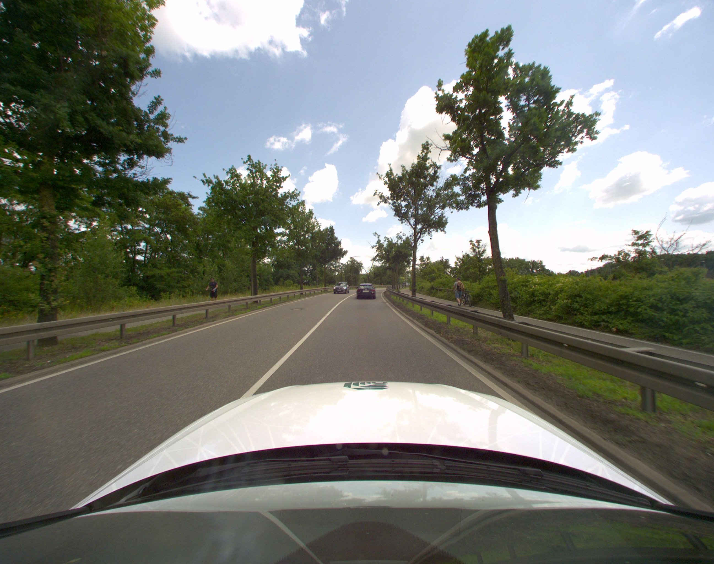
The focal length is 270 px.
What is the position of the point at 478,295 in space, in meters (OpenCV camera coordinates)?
(6.30, 0.81, 14.46)

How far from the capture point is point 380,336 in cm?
765

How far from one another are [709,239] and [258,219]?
20.8 meters

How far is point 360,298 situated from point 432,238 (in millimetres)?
9850

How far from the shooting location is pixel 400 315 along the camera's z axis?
41.0 ft

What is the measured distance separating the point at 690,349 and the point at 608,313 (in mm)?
2183

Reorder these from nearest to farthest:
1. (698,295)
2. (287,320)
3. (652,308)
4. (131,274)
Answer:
(698,295) → (652,308) → (287,320) → (131,274)

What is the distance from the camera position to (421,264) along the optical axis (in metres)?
50.0

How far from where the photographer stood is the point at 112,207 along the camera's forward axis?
7.15m

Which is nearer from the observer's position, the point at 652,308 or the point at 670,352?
the point at 670,352

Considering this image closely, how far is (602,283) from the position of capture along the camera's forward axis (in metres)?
8.65

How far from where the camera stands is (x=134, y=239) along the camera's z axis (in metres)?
22.2

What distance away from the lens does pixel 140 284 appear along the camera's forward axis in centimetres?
2706

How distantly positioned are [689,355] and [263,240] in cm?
1874

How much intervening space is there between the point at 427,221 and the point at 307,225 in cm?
1642

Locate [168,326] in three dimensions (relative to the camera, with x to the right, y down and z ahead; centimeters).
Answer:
(-672, 159, 929)

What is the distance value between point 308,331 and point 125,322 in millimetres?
4733

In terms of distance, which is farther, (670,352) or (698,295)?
(698,295)

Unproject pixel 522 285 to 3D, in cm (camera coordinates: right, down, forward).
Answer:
(694, 22, 1158)

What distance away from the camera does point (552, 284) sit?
10166mm

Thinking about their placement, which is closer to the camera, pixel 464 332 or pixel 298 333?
pixel 464 332

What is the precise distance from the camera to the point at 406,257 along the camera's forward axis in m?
29.9

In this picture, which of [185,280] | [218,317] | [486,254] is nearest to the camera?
[218,317]
